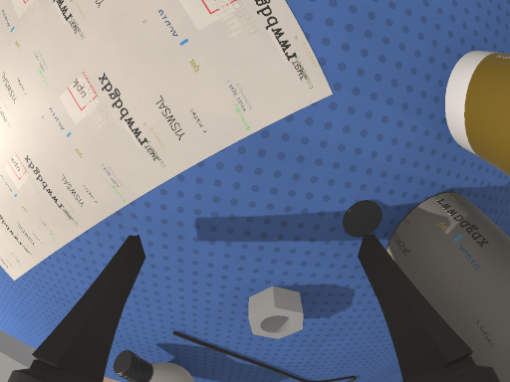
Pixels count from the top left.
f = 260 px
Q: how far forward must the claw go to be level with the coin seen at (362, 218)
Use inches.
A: 0.5 in.
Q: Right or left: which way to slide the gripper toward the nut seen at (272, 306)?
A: I'm going with right.
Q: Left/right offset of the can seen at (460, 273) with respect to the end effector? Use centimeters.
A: Looks like 8.4 cm right.
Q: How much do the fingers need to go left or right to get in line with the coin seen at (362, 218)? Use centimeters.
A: About 5.7 cm right, I think.
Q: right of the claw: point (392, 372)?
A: yes
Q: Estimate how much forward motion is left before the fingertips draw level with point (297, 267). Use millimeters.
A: About 14 mm along the axis.
